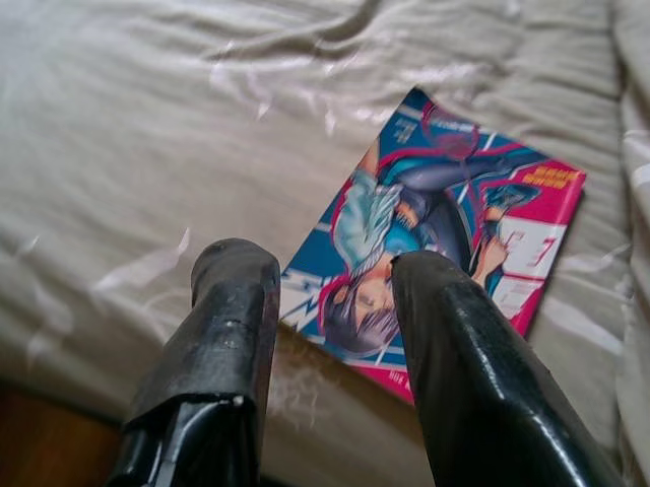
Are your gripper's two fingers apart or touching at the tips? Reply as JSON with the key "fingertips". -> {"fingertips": "apart"}
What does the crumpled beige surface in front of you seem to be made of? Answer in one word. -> Fabric
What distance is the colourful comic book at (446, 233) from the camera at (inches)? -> About 11.0 inches from the camera.
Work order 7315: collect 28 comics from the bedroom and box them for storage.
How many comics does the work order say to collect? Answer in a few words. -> 28 comics
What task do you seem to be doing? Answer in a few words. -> Reaching to pick up a comic book
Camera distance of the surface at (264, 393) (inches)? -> The surface at (264, 393) sits about 2.4 inches away.
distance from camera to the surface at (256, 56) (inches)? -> It's about 14.5 inches away.
